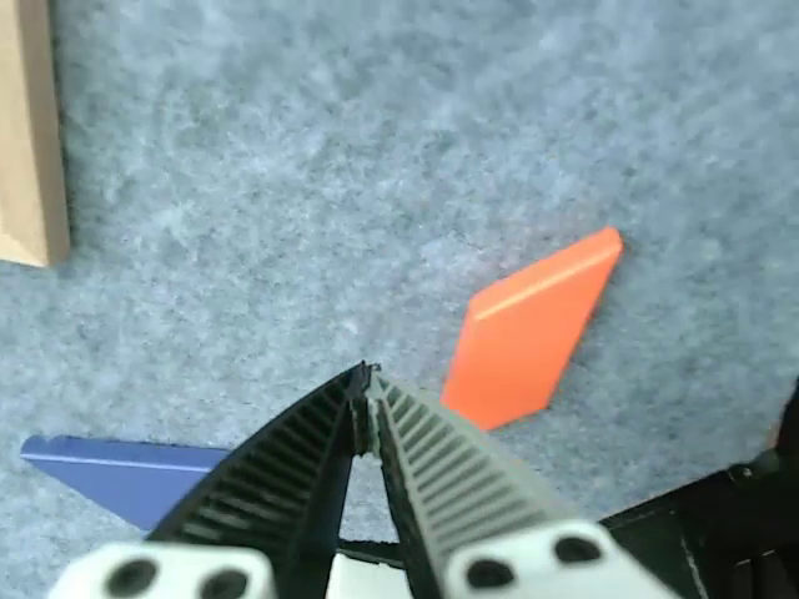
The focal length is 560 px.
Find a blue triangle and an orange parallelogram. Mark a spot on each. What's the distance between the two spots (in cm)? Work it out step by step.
Blue triangle: at (137, 481), depth ≈ 16.6 cm
Orange parallelogram: at (526, 323), depth ≈ 12.4 cm
Difference in the image plane ≈ 11.5 cm
Depth difference = 16.6 - 12.4 = 4.2 cm
Distance = sqrt(difference in the image plane^2 + depth difference^2) = sqrt(11.5^2 + 4.2^2) = 12.2 cm
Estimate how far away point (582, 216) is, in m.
0.12
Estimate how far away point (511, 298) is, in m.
0.12
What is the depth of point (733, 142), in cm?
10.8
